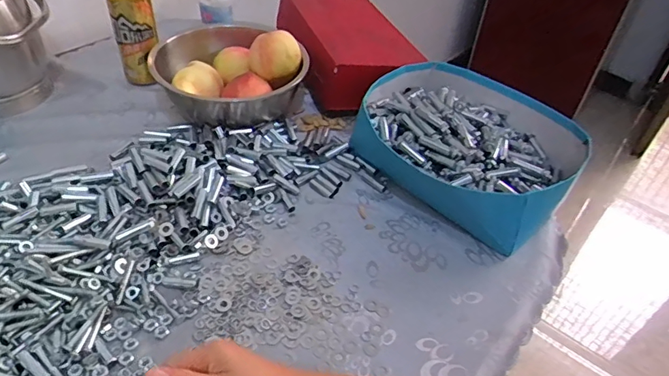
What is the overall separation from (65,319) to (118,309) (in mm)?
48

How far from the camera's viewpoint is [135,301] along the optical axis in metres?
0.50

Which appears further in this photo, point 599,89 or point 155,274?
point 599,89

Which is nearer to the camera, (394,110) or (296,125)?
(394,110)

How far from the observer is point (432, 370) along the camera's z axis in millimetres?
480

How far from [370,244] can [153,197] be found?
0.884 feet

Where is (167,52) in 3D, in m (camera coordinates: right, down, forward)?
(-0.253, -0.205, 0.717)

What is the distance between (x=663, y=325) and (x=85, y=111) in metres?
1.64

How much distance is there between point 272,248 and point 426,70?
0.40 metres

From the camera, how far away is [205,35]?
0.76m

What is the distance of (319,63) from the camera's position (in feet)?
2.47

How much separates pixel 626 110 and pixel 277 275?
245.8 centimetres

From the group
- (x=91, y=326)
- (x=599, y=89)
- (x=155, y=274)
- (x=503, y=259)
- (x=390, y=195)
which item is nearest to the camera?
(x=91, y=326)

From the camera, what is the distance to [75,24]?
891 mm

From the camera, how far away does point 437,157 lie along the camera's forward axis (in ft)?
1.99

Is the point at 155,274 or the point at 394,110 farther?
the point at 394,110

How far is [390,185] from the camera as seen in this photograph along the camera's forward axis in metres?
0.68

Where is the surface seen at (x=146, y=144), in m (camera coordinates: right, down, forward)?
(-0.270, -0.063, 0.679)

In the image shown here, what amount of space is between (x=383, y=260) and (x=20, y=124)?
58.2cm

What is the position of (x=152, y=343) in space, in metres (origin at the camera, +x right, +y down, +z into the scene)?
(-0.183, 0.156, 0.474)

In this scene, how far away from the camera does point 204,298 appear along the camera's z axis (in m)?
0.52

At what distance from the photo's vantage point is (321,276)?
55.1cm

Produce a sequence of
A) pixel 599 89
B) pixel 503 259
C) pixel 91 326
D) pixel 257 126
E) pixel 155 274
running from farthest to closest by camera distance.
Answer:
pixel 599 89, pixel 257 126, pixel 503 259, pixel 155 274, pixel 91 326
